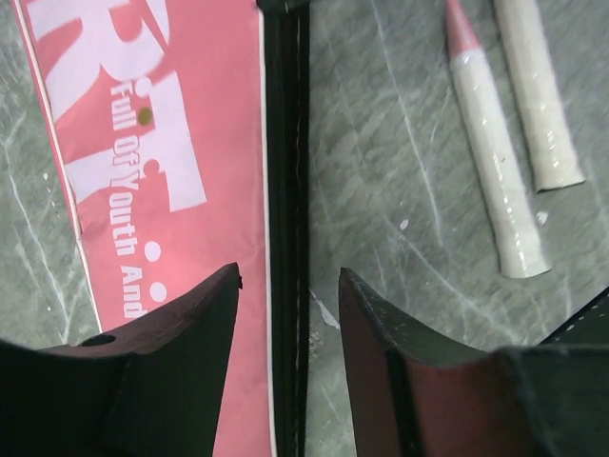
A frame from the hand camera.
Q1. Are the camera and point column 397, row 291 separated by more than 470mm? (Y/N)
A1. N.

Q2. Need depth of point column 515, row 41 from the camera. (Unit: millimetres) Use a full sentence.
A2. The distance from the camera to point column 515, row 41 is 266mm.

Q3. Give me the range from the camera to point column 41, row 26. (Unit: millimetres) Use a full sentence.
A3. Along the camera's viewing axis, point column 41, row 26 is 256mm out.

Q4. how far apart point column 408, row 303 and point column 500, row 181
(Unit: millimetres) Use a full sentence.
A4. The distance from point column 408, row 303 to point column 500, row 181 is 107mm.

Q5. How far away does point column 500, row 181 sit from the point where this was shot? (Unit: millimetres) Use a full sentence.
A5. From the lens, point column 500, row 181 is about 256mm away.

Q6. What's the camera depth reading for point column 85, row 223? (Unit: millimetres) Use a full sentence.
A6. Relative to the camera, point column 85, row 223 sits at a depth of 262mm.

